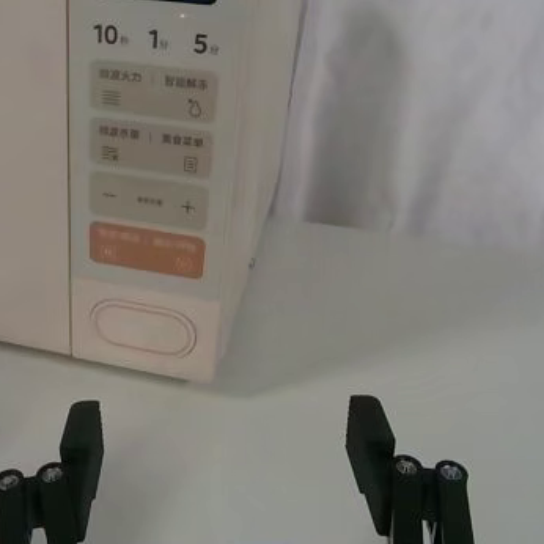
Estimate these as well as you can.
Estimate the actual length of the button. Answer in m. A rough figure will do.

0.06 m

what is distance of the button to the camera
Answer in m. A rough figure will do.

0.33 m

